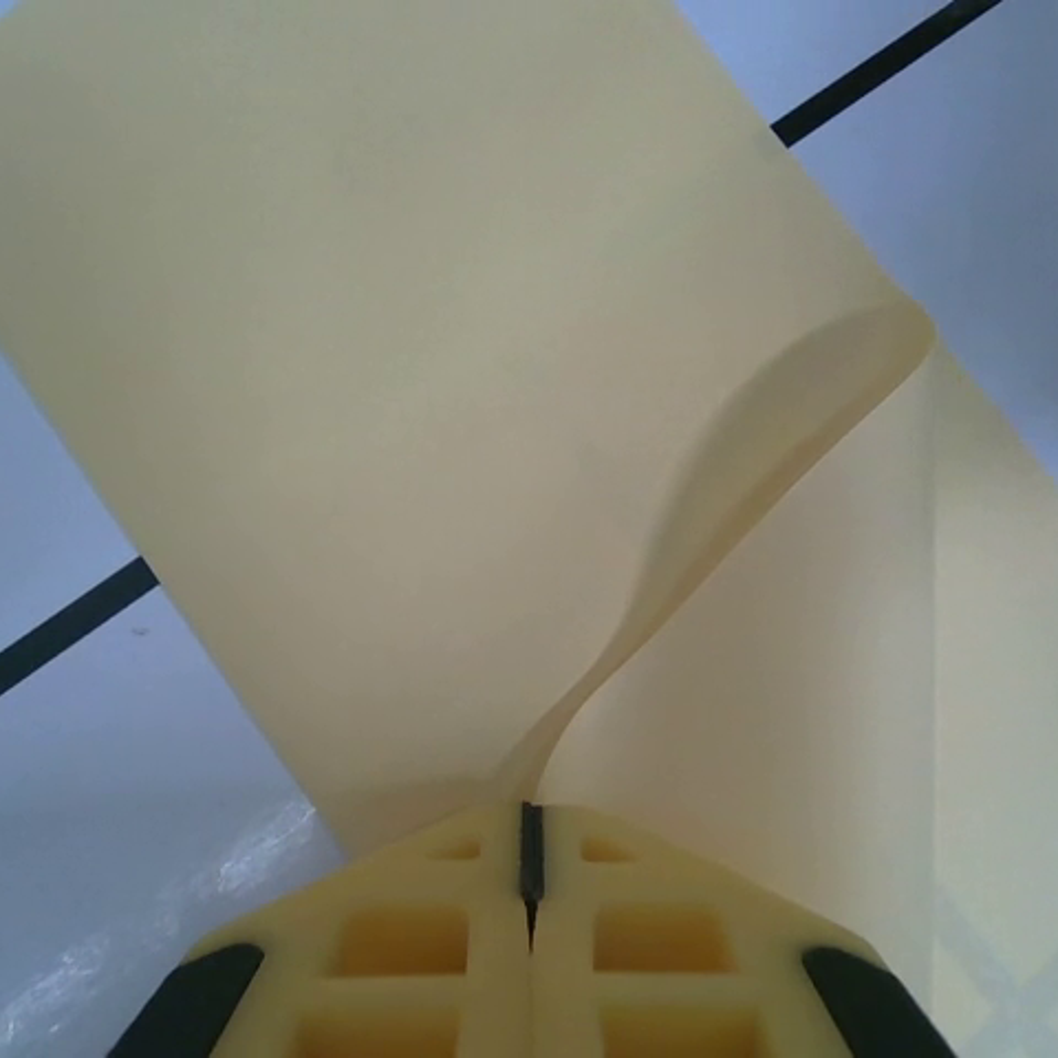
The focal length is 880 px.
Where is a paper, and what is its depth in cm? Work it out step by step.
Pixel: (448, 331)
Edge pixels: (222, 666), (850, 234)
Size in pixels = √((850 - 222)² + (666 - 234)²) = 762 px
True size ≈ 9.5 cm
Depth = focal length · true size / size in pixels = 880 · 9.5 / 762 = 11.0 cm
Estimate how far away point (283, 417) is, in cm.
10.2
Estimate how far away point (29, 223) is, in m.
0.103
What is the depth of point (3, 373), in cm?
10.0
